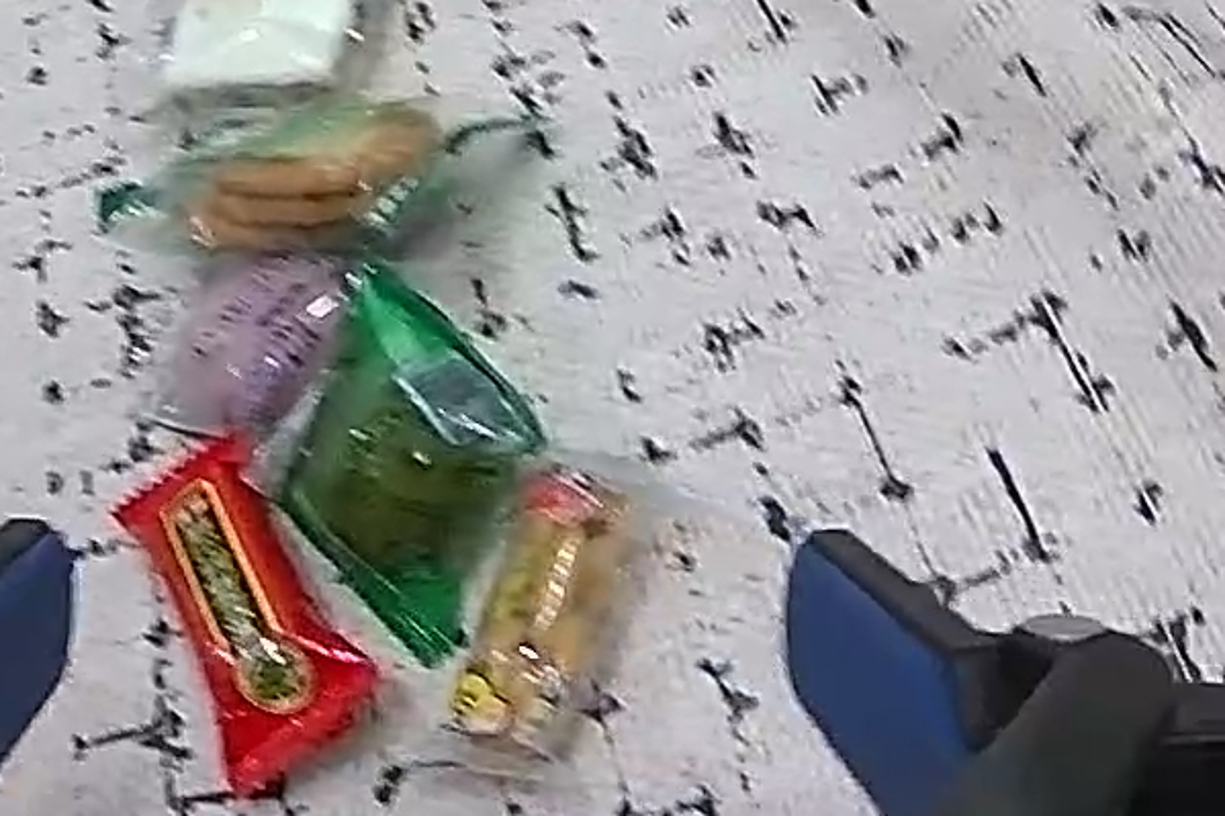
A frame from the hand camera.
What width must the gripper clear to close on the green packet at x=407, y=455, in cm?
3.8 cm

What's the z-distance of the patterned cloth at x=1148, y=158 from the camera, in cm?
25.9 cm

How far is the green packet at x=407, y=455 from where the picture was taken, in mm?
260 mm

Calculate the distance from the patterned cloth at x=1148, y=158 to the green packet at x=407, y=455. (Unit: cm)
14.5 cm

